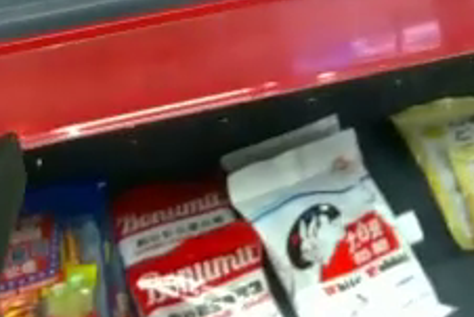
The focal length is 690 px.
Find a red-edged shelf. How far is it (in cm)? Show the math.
Location: (200, 34)
Opposite edges: (230, 0), (251, 99)
Size in pixels = sqrt((251 - 230)**2 + (99 - 0)**2) = 101 px
Actual size ~ 3.8 cm
Distance = focal length * actual size / size in pixels = 690 * 3.8 / 101 = 26.0 cm
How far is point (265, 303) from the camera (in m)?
0.608
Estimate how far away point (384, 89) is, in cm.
76.4
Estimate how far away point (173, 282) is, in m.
0.620
